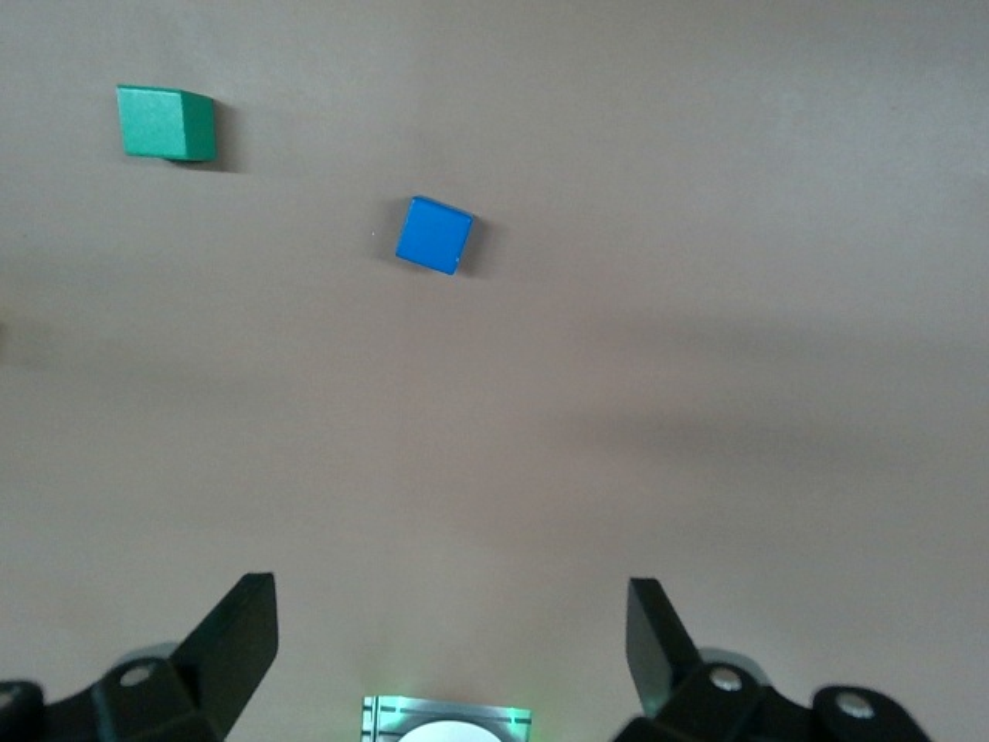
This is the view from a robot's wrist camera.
1. Across and up/down, how far is the small bright-blue matte cube at [435, 232] from where the TCP is pointing in cm? Roughly is fine.
4 left, then 13 up
2. Measured only along the gripper's pointing direction, how far away from the fingertips is the small bright-blue matte cube at [435, 232] in cm? Roughly is fine. Just the number.
33
